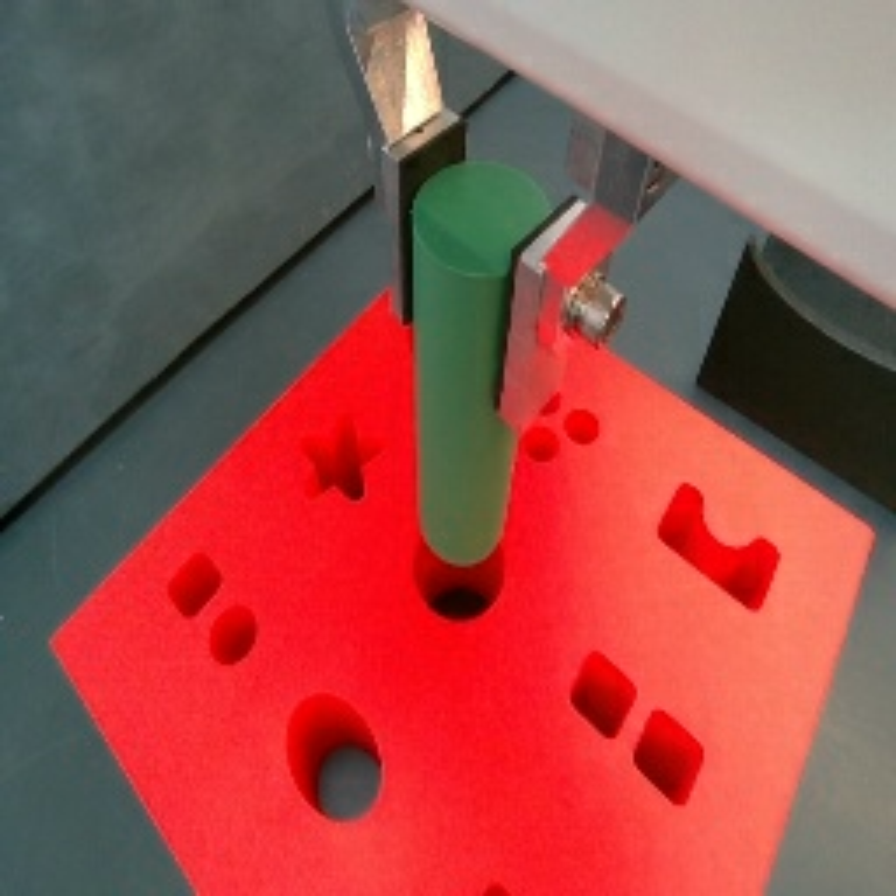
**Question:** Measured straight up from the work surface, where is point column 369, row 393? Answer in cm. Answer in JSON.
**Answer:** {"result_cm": 5.0}

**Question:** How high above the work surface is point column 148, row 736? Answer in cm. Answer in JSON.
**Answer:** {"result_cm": 5.0}

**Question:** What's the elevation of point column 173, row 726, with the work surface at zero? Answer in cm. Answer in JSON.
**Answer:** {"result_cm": 5.0}

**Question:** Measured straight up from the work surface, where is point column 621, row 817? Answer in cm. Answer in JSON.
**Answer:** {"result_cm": 5.0}

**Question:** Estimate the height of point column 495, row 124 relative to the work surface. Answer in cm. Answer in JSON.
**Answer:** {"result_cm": 0.0}

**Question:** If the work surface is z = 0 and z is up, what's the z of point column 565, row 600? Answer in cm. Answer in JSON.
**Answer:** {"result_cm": 5.0}

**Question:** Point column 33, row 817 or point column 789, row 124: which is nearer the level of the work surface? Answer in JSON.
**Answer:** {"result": "point column 33, row 817"}

